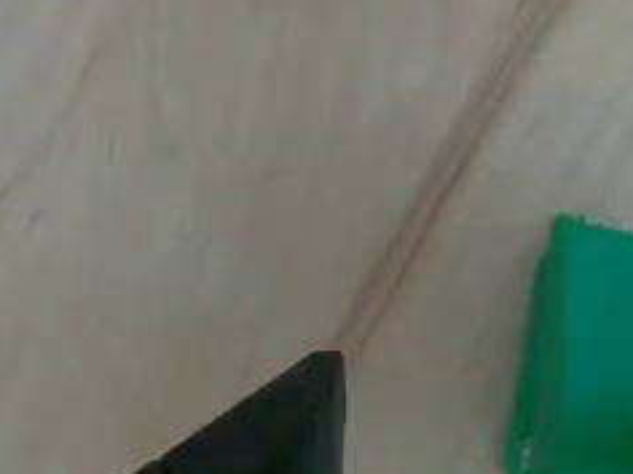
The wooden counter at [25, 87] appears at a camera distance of 12 centimeters.
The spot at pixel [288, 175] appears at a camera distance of 12 centimeters.
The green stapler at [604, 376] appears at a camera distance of 10 centimeters.
